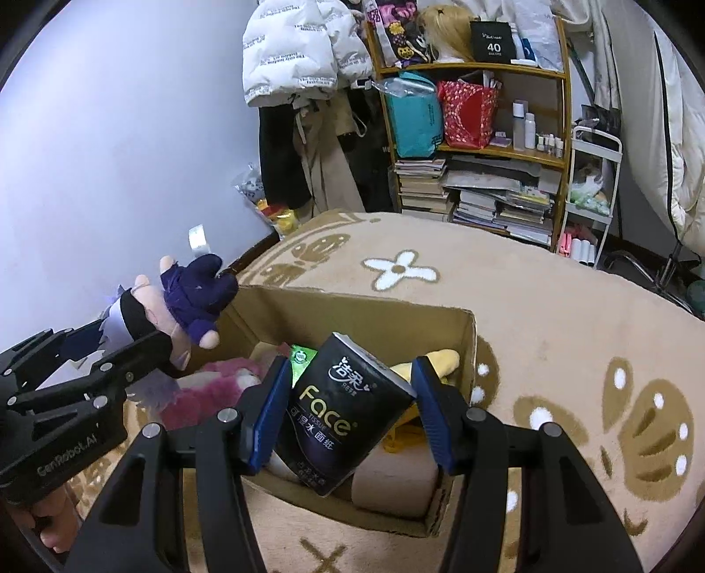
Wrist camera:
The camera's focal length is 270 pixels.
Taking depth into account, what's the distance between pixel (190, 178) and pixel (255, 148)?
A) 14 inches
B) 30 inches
A
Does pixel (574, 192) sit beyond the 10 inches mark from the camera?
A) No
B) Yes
B
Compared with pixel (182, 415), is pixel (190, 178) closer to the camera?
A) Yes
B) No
B
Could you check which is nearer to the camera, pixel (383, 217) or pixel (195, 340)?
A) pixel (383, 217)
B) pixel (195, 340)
B
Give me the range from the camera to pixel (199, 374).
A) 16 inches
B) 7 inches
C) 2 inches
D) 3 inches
B
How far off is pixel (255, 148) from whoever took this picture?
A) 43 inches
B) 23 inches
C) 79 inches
A
